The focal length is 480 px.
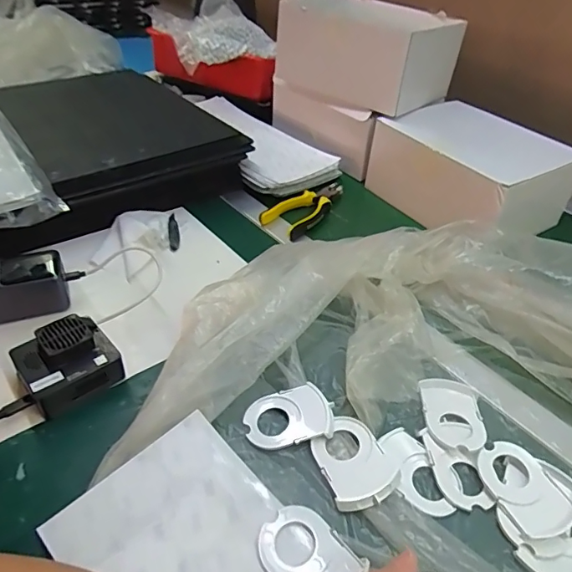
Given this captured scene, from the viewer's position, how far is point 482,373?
0.494 meters

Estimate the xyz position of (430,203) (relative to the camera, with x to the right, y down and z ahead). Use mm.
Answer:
(236, -135, 773)

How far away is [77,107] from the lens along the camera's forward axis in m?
0.761

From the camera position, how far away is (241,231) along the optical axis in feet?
2.430

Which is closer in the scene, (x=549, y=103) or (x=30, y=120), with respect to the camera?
(x=30, y=120)

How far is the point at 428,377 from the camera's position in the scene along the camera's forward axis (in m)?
0.487

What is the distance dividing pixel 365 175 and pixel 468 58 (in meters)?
1.248

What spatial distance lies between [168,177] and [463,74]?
4.981 ft

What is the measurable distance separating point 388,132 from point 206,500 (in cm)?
57.8

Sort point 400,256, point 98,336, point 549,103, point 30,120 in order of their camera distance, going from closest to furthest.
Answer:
1. point 98,336
2. point 400,256
3. point 30,120
4. point 549,103

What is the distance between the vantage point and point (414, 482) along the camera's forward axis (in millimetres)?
400

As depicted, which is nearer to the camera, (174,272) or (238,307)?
(238,307)

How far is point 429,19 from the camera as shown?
2.493 ft

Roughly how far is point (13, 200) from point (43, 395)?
0.752 feet

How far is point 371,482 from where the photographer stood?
38.4 centimetres

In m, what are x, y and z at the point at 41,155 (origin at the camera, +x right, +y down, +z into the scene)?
(-0.315, -0.169, 0.620)

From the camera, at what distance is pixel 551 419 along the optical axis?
18.01 inches

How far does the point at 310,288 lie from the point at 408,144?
35.9cm

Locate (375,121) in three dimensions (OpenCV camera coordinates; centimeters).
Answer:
(13.9, -25.3, 72.6)

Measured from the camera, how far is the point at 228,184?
28.49 inches

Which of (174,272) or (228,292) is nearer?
(228,292)

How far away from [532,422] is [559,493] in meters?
0.078

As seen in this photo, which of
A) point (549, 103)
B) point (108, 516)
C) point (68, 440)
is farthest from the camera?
point (549, 103)
